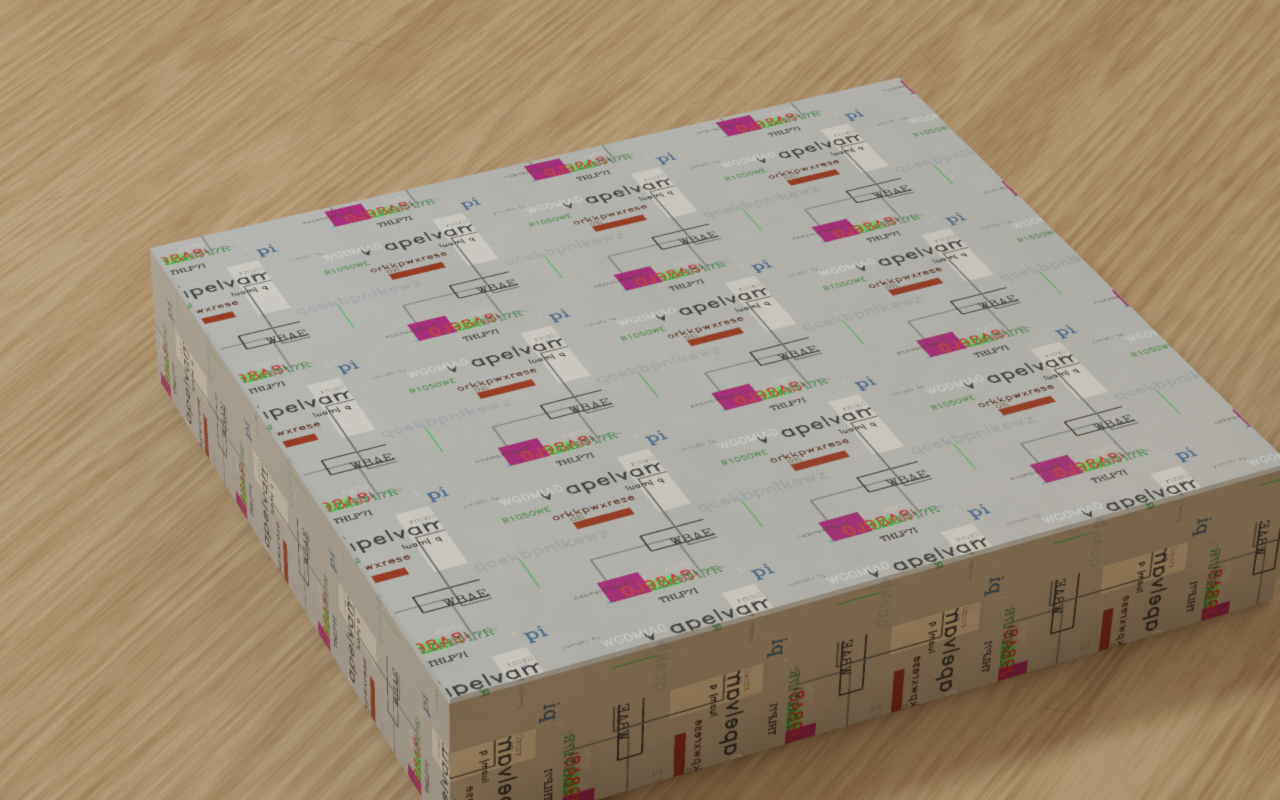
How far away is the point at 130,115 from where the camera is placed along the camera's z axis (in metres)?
1.11

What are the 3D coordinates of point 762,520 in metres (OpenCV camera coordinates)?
(0.029, 0.028, 0.888)

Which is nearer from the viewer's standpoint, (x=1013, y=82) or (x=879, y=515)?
(x=879, y=515)

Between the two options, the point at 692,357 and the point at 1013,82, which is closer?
the point at 692,357

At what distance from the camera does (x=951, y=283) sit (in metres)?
0.97

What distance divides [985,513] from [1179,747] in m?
0.07

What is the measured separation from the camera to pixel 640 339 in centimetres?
94.8

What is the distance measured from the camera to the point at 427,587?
0.86 metres

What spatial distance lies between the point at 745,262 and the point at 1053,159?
0.16 m

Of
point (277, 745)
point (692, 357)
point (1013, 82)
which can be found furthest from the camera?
point (1013, 82)

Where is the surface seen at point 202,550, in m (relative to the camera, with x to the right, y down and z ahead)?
(-0.109, 0.037, 0.943)

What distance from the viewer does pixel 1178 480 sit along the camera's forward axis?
2.967 ft

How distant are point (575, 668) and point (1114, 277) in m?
0.27

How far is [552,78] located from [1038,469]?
0.28 m

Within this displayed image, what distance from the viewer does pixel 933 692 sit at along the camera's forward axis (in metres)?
0.90

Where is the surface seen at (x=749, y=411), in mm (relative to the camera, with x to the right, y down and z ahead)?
(27, 3, 923)

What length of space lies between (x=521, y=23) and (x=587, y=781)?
0.36 metres

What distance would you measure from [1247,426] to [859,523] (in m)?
0.10

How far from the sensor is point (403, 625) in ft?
2.80

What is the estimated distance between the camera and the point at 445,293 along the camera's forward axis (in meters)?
0.96

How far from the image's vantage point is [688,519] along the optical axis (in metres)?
0.89

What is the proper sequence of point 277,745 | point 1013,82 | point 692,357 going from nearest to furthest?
point 277,745
point 692,357
point 1013,82
